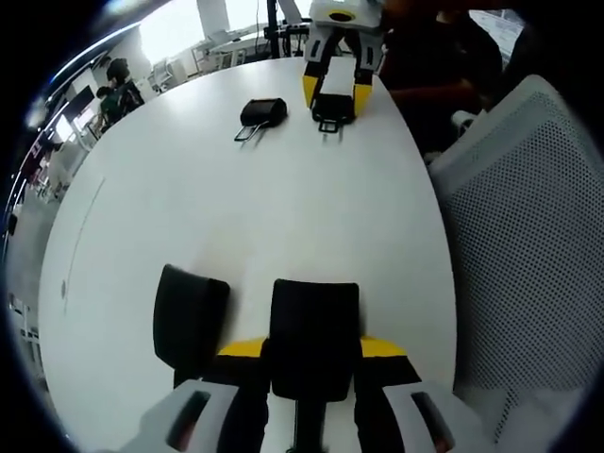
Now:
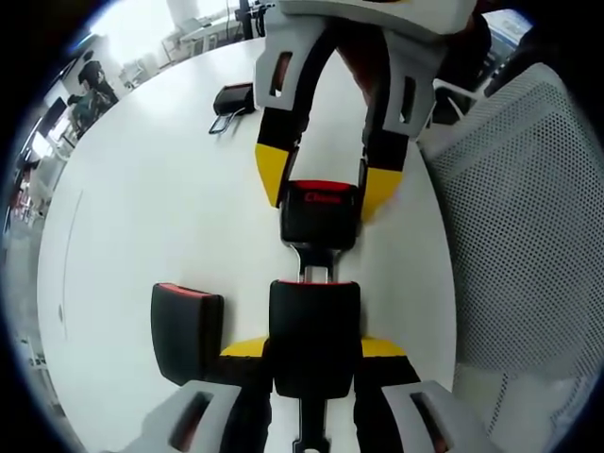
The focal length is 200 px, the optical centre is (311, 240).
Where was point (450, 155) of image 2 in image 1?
[453, 168]
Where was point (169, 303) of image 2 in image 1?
[175, 283]
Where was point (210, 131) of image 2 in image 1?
[236, 138]
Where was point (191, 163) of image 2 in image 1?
[213, 165]
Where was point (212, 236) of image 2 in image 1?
[227, 230]
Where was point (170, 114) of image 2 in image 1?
[196, 120]
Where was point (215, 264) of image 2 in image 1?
[227, 256]
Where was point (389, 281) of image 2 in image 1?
[392, 284]
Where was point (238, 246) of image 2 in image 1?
[250, 241]
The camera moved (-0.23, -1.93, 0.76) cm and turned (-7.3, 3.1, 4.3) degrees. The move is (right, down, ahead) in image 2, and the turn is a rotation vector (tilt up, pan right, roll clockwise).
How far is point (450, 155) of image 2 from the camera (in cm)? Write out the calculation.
In image 1: (453, 168)
Lens distortion: too large to triangulate
Depth by eye ≈ 14.6 cm
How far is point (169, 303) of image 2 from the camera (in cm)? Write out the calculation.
In image 1: (175, 283)
Lens distortion: too large to triangulate
Depth by eye ≈ 10.1 cm
